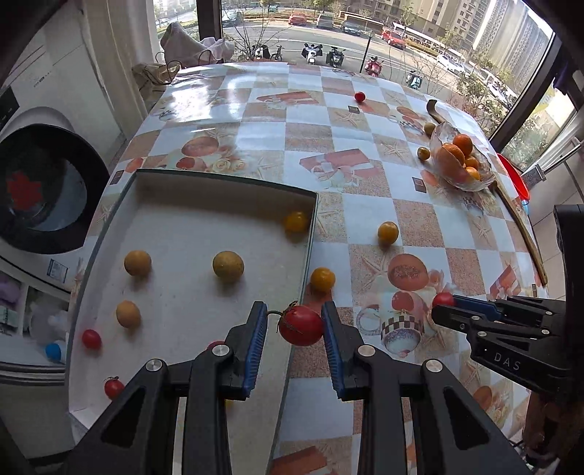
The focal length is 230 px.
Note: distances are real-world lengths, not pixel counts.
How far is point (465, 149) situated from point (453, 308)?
0.288 metres

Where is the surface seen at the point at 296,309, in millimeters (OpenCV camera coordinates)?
(1, 31, 113)

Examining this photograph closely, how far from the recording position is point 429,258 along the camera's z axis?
224 mm

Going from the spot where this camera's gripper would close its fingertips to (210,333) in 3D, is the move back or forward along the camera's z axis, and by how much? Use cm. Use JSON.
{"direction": "forward", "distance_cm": 4.1}

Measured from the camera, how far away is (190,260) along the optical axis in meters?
0.197

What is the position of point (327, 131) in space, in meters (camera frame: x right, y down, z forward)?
(0.047, -0.170, 0.290)

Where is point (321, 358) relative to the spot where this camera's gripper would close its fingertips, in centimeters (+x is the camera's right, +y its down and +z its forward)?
(2.4, 5.9, 4.7)

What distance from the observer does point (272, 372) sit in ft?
0.540

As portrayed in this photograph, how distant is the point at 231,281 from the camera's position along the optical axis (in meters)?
0.192

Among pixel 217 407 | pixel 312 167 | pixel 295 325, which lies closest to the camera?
pixel 217 407

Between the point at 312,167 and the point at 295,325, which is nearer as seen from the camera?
the point at 295,325

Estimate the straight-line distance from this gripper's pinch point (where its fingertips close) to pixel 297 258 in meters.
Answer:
0.083

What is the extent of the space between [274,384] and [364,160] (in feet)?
0.912

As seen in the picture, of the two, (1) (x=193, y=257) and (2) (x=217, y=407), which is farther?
(1) (x=193, y=257)

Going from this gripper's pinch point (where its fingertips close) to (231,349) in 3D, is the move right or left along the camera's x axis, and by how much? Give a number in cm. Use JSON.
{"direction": "left", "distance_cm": 2.3}

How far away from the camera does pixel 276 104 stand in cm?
31.1

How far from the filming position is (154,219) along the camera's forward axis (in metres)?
0.212

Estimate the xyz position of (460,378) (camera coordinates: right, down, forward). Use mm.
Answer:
(185, 144, 170)

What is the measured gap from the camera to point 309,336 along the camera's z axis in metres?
0.107

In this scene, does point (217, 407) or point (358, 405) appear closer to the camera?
point (217, 407)

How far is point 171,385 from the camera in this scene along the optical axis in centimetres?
6.0

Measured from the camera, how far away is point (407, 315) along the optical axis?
0.644ft

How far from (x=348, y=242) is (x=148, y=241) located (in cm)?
21.0

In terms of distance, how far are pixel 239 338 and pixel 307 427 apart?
137mm

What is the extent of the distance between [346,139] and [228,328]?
281mm

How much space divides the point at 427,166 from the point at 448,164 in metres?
0.042

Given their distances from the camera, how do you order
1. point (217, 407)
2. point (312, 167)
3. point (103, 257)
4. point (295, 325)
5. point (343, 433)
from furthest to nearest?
point (312, 167), point (103, 257), point (343, 433), point (295, 325), point (217, 407)
